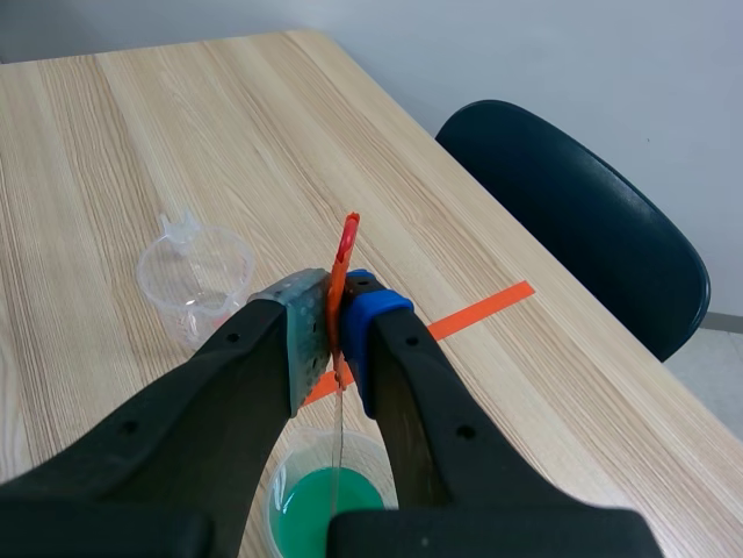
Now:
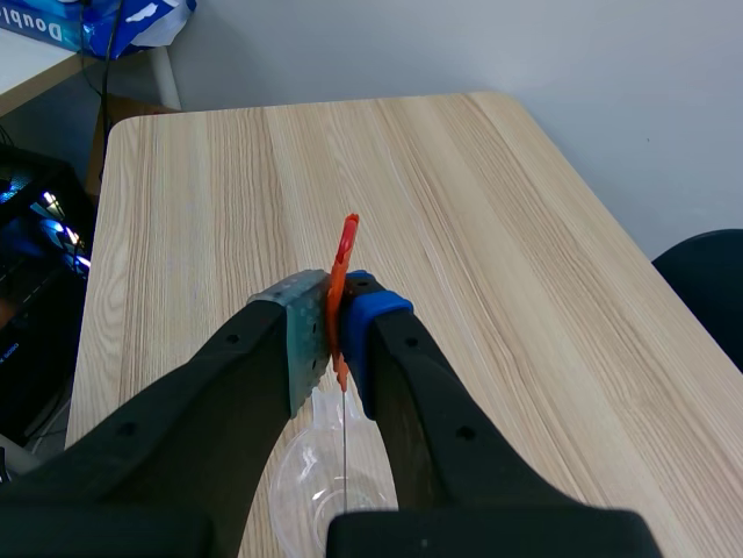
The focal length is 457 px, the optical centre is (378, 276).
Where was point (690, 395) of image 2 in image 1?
[459, 216]
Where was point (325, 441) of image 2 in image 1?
[189, 281]
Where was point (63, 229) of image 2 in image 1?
out of view
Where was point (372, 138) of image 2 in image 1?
[202, 72]
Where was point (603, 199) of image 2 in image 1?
[414, 114]
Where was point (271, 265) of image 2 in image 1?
[124, 173]
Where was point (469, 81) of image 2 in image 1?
[284, 22]
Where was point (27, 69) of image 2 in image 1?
out of view
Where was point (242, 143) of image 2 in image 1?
[79, 85]
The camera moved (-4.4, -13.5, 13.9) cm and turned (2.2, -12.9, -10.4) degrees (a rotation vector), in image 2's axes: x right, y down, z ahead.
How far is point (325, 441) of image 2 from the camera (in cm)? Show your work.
In image 1: (189, 281)
Lens distortion: small
With the camera's turn undone = (189, 281) rotated by (-2.2, 12.9, 10.4) degrees = (301, 275)
Parallax in y = 275 - 441 = -166 px
Pixels from centre = 275 - 276 = -1 px
Depth = (focal length * move down - pixels from centre * move ahead) / parallax = (457 * (-13.5) - (-1) * 13.9) / (-166) = (-6169.5 - (-13.9)) / (-166) = -6155.6 / (-166) = 37.1 cm
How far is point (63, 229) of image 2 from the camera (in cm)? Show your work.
In image 1: out of view, so can't triangulate
Estimated depth ≈ 103.0 cm
